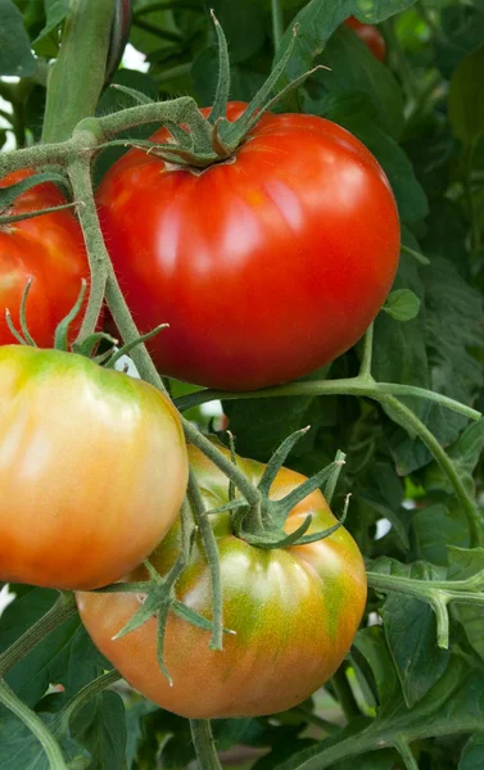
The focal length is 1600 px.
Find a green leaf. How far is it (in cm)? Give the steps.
Location: (414, 639)
Opposite edges: (402, 565), (420, 700)
Size in pixels = √((420 − 402)² + (700 − 565)²) = 136 px
Actual size ≈ 4.7 cm
Distance = focal length × actual size ÷ size in pixels = 1600 × 4.7 ÷ 136 = 55.3 cm
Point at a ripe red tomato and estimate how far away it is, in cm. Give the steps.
Location: (254, 252)
Opposite edges: (121, 285), (396, 216)
Size in pixels = √((396 − 121)² + (285 − 216)²) = 284 px
Actual size ≈ 8.8 cm
Distance = focal length × actual size ÷ size in pixels = 1600 × 8.8 ÷ 284 = 49.6 cm
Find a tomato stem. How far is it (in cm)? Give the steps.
Location: (211, 560)
Opposite edges: (190, 469), (222, 647)
Size in pixels = √((222 − 190)² + (647 − 469)²) = 181 px
Actual size ≈ 4.9 cm
Distance = focal length × actual size ÷ size in pixels = 1600 × 4.9 ÷ 181 = 43.3 cm
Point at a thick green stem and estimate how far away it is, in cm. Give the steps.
Location: (90, 241)
Opposite edges: (81, 155), (93, 331)
Size in pixels = √((93 − 81)² + (331 − 155)²) = 176 px
Actual size ≈ 4.9 cm
Distance = focal length × actual size ÷ size in pixels = 1600 × 4.9 ÷ 176 = 44.5 cm
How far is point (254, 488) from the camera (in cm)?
45.1
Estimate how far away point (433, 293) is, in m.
0.662
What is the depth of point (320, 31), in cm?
52.9
